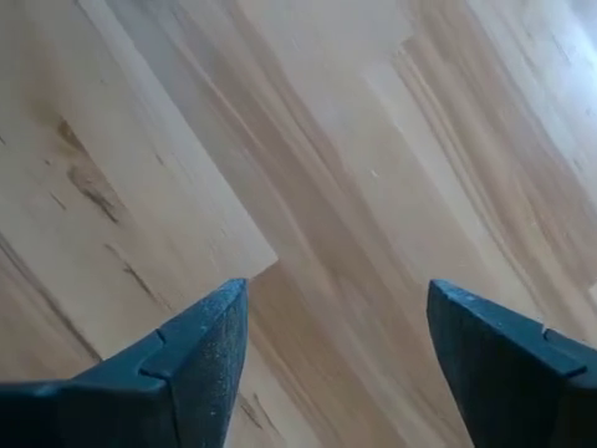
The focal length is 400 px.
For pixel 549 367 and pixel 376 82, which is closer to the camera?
pixel 549 367

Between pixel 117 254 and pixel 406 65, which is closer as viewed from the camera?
pixel 117 254

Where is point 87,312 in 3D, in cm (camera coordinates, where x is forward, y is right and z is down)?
(17.5, -9.1, 3.9)

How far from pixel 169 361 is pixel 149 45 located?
169mm

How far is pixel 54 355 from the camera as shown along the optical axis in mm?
171

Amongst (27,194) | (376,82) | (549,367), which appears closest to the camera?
(549,367)

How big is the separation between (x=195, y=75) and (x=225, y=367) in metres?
0.15

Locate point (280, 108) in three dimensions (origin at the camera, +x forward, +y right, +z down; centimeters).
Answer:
(19.6, -0.9, -5.6)

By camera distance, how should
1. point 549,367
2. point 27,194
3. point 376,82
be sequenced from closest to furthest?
point 549,367 < point 27,194 < point 376,82

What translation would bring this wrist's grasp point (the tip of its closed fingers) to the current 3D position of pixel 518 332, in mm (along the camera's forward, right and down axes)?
(-37, 28, 1)

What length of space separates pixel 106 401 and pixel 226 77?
174 mm

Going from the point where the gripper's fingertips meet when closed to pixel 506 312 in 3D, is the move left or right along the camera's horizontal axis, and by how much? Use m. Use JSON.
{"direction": "right", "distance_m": 0.031}

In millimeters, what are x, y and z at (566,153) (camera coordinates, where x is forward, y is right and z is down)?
(223, 151, -40)

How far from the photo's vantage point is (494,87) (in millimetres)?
218

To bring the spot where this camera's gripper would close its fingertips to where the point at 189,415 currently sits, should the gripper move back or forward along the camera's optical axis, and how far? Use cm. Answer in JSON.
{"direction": "back", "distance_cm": 4.3}

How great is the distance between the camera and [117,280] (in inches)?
6.99

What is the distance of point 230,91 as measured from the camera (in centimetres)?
19.2

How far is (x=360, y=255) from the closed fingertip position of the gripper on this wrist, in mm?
91

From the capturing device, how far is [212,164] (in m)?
0.19

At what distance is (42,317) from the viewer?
0.562 feet

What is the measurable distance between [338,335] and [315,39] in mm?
147

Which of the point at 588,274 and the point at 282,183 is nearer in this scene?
the point at 282,183

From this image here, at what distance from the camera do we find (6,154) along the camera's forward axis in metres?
0.17

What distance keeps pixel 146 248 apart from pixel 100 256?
0.064 ft

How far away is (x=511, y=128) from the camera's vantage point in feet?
0.72

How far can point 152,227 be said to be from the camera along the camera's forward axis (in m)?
0.18
